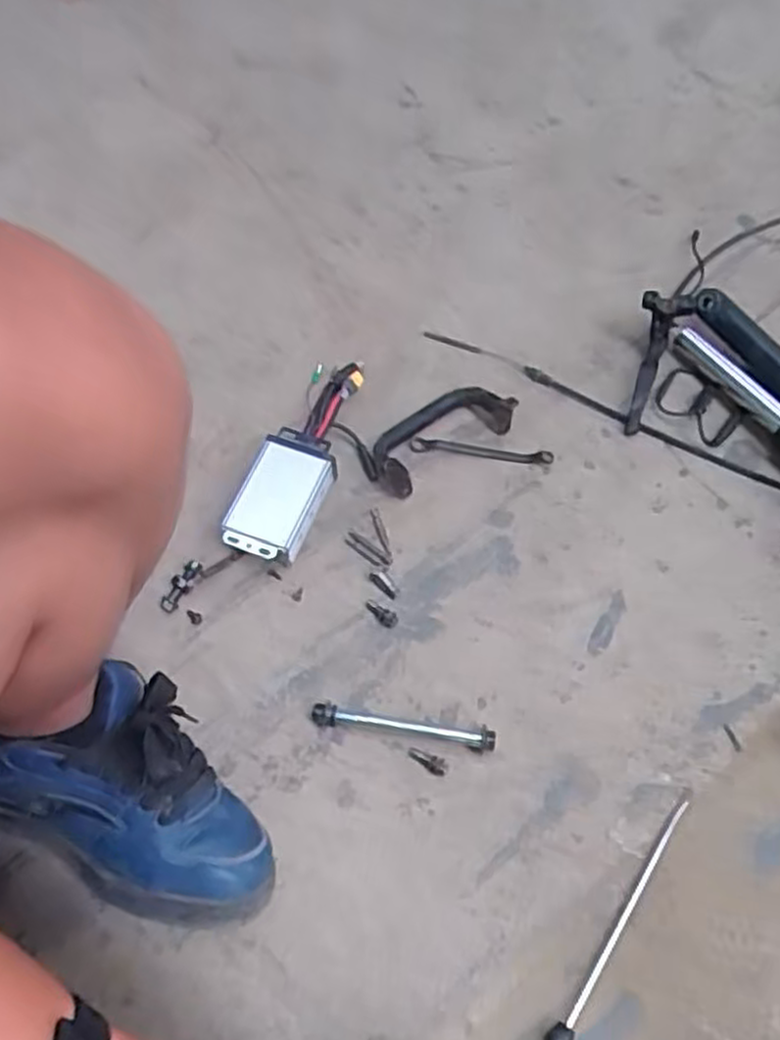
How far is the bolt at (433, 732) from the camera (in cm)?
64.0
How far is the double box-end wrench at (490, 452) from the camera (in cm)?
76.9
